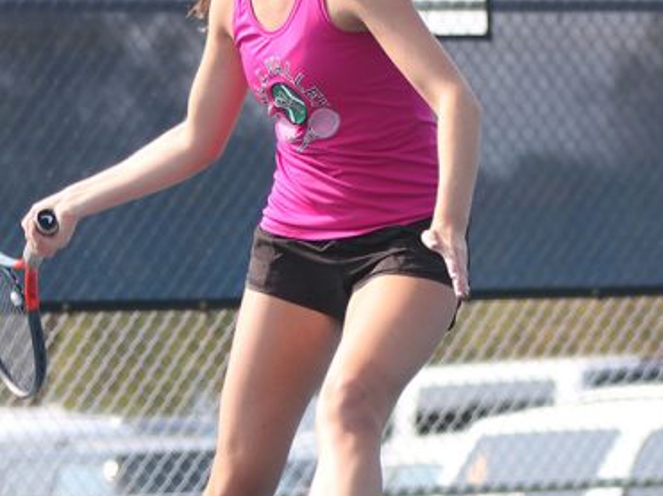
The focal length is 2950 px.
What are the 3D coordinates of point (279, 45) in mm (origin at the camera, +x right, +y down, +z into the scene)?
(-96, -376, 5472)

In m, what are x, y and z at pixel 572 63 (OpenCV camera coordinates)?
(0.80, -0.61, 9.76)

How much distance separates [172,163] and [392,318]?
0.66 meters

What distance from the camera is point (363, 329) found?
5378 millimetres

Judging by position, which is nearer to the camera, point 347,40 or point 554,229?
point 347,40

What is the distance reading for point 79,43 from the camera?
919 cm

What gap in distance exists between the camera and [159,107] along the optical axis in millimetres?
9260

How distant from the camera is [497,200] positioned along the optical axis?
965cm

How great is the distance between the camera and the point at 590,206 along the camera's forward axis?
32.1ft

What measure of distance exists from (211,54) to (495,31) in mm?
3932

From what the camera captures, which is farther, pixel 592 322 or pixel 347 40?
pixel 592 322

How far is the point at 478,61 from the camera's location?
959 centimetres

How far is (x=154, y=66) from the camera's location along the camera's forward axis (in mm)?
9245

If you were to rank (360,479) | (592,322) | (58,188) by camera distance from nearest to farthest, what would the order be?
(360,479) → (58,188) → (592,322)

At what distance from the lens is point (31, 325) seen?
5829 millimetres

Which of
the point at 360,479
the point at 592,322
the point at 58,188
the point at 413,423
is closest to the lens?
the point at 360,479

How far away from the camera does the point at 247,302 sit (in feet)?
18.7

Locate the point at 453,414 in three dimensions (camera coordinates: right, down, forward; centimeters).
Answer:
(89, 123, 2166)

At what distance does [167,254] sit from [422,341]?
4.00 meters

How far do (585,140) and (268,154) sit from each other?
111cm

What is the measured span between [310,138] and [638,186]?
4.48 metres

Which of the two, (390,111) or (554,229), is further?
(554,229)

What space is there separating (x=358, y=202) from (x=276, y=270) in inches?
8.9
